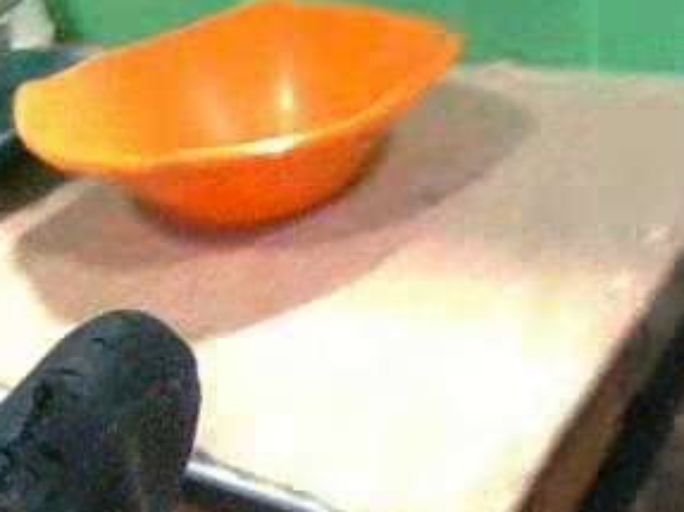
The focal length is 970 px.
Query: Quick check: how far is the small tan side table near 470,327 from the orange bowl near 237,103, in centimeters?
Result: 22.2 centimeters
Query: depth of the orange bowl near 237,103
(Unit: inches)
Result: 20.1 inches
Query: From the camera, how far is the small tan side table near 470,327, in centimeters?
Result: 34.1 centimeters
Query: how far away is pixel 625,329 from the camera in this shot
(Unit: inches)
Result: 12.6 inches
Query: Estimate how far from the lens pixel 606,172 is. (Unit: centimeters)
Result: 42.5 centimeters
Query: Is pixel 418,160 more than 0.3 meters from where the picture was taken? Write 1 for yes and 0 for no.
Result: 1
